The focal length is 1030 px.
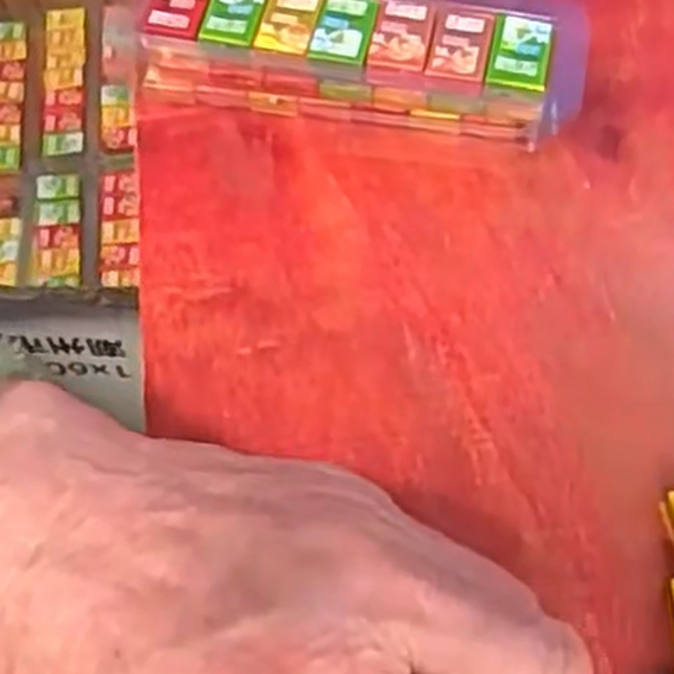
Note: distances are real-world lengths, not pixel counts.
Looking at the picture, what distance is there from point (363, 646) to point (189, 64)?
0.18 m

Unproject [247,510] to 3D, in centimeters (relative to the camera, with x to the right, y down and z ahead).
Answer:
(-1.8, 3.3, 21.0)

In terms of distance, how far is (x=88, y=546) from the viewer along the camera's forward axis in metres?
0.20

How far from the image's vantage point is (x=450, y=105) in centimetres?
30.6

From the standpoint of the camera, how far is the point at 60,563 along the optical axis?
0.20m

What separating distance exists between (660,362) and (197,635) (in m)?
0.15

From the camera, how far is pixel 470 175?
12.15 inches

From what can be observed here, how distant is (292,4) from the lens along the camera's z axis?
0.29m

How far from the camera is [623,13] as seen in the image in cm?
33.4

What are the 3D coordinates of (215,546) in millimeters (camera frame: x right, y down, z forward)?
(-23, 38, 202)

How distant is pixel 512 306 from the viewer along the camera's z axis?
0.29 metres

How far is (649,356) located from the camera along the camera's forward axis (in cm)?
28.4

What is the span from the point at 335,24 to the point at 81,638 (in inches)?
6.97

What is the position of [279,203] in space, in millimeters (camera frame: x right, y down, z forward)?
(-17, -41, 307)

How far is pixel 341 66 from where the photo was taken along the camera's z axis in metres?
0.29
